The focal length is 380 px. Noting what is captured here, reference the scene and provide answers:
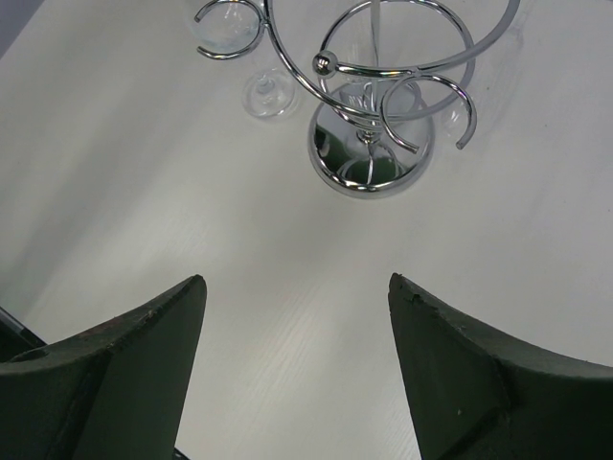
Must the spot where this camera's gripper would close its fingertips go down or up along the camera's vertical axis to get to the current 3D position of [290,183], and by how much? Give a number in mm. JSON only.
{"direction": "up", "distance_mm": 80}

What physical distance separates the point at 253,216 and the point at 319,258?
9.5cm

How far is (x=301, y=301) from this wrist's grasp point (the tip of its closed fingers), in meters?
0.278

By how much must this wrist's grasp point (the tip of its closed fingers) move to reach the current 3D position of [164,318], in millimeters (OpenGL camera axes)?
(-36, -4, 45)

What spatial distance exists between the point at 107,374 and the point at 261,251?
14.44 inches

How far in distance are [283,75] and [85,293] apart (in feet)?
1.221

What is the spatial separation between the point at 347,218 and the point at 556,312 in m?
0.238

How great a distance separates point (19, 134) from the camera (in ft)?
1.729

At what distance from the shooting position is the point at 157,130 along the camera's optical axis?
1.624 ft

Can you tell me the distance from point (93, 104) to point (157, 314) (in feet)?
1.741

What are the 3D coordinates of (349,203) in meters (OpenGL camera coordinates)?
(0.050, 0.034, -0.438)

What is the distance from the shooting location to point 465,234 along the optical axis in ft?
1.350

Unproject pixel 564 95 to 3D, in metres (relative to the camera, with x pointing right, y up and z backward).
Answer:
(0.299, 0.159, -0.429)

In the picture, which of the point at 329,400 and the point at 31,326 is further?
the point at 31,326

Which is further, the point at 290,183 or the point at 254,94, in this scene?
the point at 254,94

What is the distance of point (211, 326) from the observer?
430 millimetres

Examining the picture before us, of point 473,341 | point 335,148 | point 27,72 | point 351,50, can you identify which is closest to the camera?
point 473,341

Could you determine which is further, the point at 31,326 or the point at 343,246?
the point at 31,326

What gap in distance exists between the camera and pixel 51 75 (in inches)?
21.30

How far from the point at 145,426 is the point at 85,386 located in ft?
0.106

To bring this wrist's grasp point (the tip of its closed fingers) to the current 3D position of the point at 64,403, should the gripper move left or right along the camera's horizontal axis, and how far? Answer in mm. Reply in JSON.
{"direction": "left", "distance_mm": 36}

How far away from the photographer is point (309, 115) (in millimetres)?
469

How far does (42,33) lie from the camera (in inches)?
22.03

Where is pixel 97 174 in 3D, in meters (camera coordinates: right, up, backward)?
(-0.278, 0.077, -0.494)

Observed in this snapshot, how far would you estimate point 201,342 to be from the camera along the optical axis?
42.7 centimetres

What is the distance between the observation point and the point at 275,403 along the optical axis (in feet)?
1.319

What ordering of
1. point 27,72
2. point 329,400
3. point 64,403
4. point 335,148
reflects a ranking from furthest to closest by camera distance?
point 27,72
point 335,148
point 329,400
point 64,403
